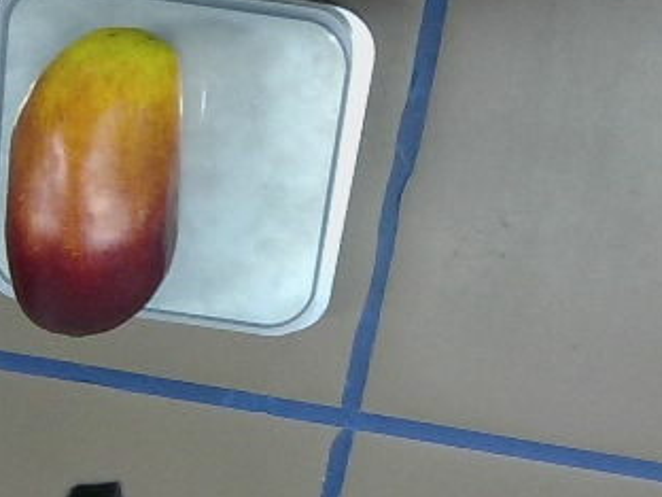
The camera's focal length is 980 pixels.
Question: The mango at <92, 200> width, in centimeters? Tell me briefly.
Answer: The true width of the mango at <92, 200> is 6.2 centimeters.

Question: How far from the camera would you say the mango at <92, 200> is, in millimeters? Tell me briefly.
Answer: The camera is separated from the mango at <92, 200> by 365 millimeters.

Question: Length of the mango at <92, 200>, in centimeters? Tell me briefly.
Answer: The length of the mango at <92, 200> is about 12.0 centimeters.

